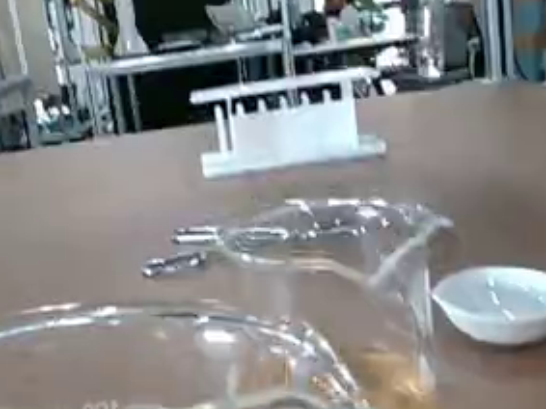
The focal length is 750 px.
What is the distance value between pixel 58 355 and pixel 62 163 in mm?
1037

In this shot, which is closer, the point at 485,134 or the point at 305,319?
the point at 305,319

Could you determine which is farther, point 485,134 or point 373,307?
point 485,134

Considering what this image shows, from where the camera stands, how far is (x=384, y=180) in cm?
76.3

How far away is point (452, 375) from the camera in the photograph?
360 millimetres

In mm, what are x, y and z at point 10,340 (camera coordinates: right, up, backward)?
(-48, -25, -132)

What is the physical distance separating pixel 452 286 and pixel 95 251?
339 mm

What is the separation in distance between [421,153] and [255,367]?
75.1 cm

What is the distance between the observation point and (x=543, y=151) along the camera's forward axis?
0.80 m

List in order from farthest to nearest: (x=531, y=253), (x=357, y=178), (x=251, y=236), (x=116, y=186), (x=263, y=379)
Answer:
(x=116, y=186), (x=357, y=178), (x=531, y=253), (x=251, y=236), (x=263, y=379)

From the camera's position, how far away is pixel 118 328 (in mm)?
148

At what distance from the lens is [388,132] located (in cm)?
102.5

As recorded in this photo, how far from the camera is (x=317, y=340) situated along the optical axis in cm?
16.3

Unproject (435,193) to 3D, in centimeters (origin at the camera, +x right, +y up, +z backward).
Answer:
(14.4, 0.9, -69.2)

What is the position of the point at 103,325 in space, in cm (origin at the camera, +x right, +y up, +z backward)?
(-3.4, -2.4, -14.7)

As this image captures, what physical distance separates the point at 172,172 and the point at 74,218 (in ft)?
0.69

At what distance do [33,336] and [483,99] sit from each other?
115.0 centimetres

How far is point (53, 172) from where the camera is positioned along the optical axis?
3.472 ft

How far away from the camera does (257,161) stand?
898 mm

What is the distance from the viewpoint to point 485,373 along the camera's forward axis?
14.13 inches

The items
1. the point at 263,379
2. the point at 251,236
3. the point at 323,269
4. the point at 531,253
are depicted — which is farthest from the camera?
the point at 531,253

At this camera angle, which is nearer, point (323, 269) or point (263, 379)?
point (263, 379)

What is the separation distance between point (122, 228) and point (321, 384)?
589mm
